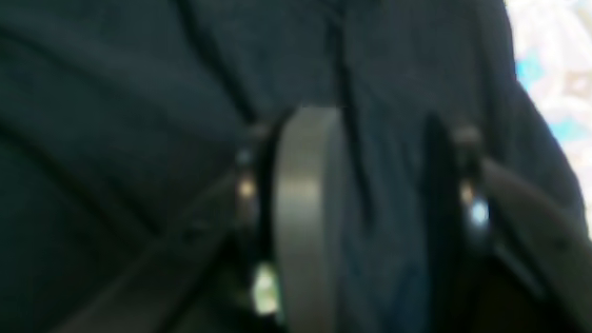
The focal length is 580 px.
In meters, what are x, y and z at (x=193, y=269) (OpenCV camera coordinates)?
(-0.014, 0.014, 0.081)

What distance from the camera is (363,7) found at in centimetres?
25.0

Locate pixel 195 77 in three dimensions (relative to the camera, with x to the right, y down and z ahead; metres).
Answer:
(-0.041, -0.037, 0.251)

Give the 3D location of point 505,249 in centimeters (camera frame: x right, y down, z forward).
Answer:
(3.1, 1.2, 8.2)

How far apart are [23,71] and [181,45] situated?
0.219 feet

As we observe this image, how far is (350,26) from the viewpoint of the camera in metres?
0.248

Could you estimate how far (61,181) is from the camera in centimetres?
24.6

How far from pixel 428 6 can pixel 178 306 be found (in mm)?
206

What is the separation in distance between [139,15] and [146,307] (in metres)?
0.212

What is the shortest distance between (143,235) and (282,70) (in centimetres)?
8.7

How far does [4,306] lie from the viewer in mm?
237

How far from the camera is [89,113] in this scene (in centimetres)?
25.2

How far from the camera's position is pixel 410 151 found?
9.09 inches

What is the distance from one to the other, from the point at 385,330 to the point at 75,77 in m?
0.165

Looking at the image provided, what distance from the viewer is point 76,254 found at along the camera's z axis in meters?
0.239

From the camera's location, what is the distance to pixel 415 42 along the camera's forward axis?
0.242m

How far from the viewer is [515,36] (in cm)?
23.9
